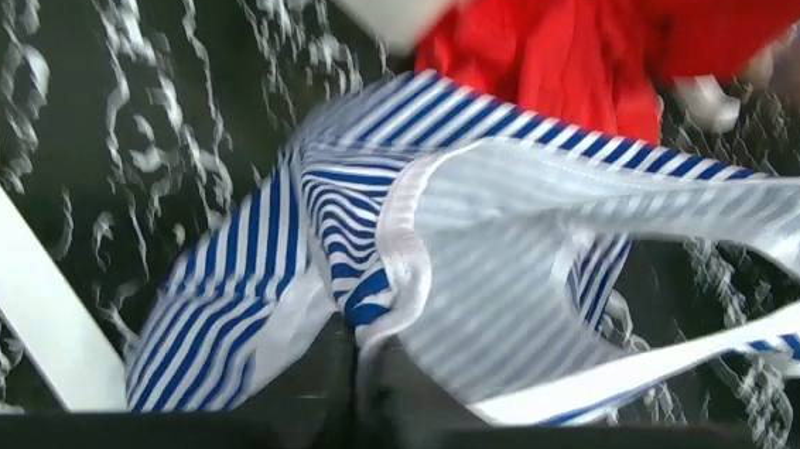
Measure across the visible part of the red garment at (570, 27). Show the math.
Real size ≈ 21.3 cm
Edge pixels: (436, 27), (786, 27)
Size in the image = 786 - 436 = 350 px
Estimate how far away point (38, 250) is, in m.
0.26
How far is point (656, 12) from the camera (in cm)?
38.1
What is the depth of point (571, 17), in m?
0.39
